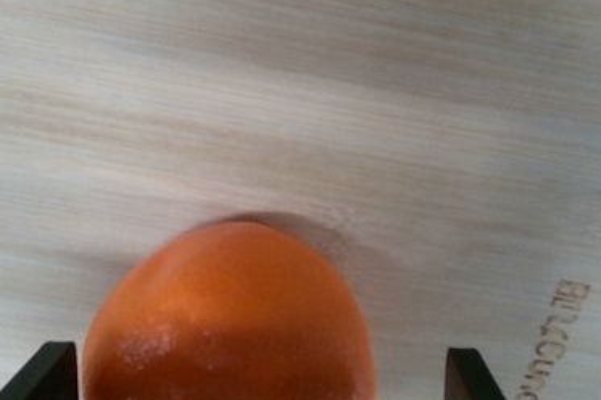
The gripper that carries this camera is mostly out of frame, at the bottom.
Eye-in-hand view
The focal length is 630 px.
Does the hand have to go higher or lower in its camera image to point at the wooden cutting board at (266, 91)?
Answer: up
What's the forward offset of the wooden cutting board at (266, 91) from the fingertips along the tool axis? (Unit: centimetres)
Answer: 0.9
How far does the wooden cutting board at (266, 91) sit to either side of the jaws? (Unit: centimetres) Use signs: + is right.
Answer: 0.1
